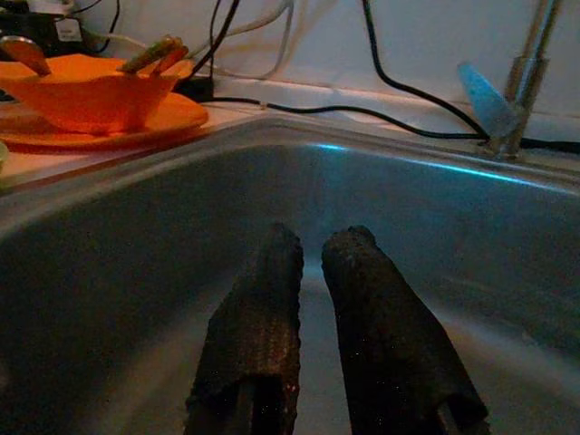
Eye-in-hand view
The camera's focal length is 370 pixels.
**Question:** The orange bowl at 91,91: less than 60 cm from camera?
(1) No
(2) Yes
**Answer:** 2

**Question:** Which object lies further away from the lens, pixel 244,185 or pixel 549,217?
(1) pixel 244,185
(2) pixel 549,217
**Answer:** 1

**Question:** Depth estimate for the orange plate at 177,113, please.
(1) 101.3 cm
(2) 161.5 cm
(3) 39.9 cm
(4) 63.6 cm
**Answer:** 3

**Question:** Okay, pixel 284,104 versus pixel 268,245: which one's closer to the camera?
(1) pixel 284,104
(2) pixel 268,245
**Answer:** 2

**Question:** Measure the straight-line distance from the orange plate at 177,113 to pixel 97,220.
(1) 18.4 cm
(2) 38.2 cm
**Answer:** 1

